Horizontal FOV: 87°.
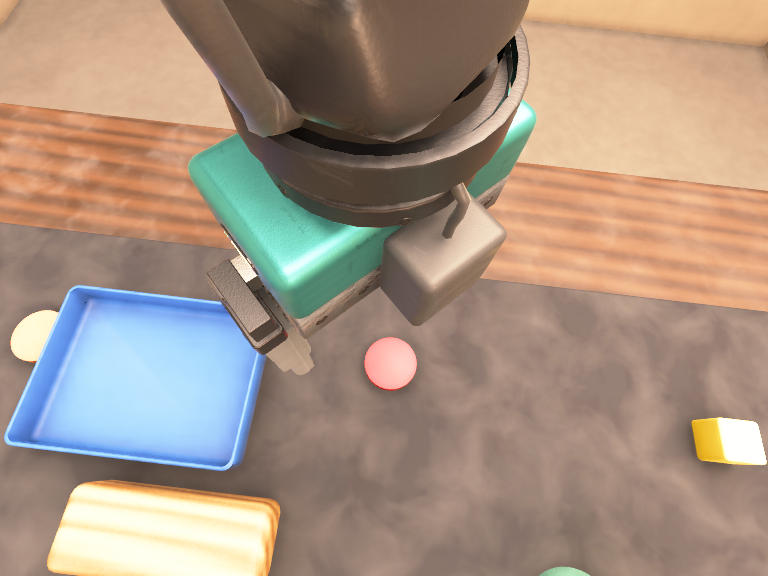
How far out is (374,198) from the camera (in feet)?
0.277

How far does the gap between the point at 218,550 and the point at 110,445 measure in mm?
123

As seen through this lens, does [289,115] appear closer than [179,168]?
Yes

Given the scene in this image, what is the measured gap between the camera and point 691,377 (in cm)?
33.7

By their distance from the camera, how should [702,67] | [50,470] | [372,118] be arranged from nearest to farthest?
[372,118] < [50,470] < [702,67]

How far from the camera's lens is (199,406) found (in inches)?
12.22

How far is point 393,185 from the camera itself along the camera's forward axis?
81 millimetres

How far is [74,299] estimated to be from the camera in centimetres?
32.2

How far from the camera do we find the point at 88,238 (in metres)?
0.364

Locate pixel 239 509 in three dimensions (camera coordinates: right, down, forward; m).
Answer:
(-0.091, 0.140, 0.254)

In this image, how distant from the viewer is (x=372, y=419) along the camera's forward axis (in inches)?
12.38

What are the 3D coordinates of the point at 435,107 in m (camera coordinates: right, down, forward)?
(0.009, -0.032, 0.072)

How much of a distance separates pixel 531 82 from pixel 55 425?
1.653 metres

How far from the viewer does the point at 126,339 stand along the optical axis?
1.076 feet

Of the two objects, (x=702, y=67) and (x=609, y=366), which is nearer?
(x=609, y=366)

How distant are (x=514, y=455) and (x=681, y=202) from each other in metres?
0.316

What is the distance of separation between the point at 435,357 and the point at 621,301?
0.179 meters

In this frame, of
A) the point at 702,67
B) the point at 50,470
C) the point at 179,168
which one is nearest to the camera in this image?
the point at 50,470

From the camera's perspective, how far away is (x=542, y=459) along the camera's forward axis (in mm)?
308

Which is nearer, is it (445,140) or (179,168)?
(445,140)

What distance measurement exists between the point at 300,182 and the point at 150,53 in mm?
1803

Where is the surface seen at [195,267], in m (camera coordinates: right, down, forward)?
(-0.168, -0.018, 0.357)

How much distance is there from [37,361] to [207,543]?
186mm
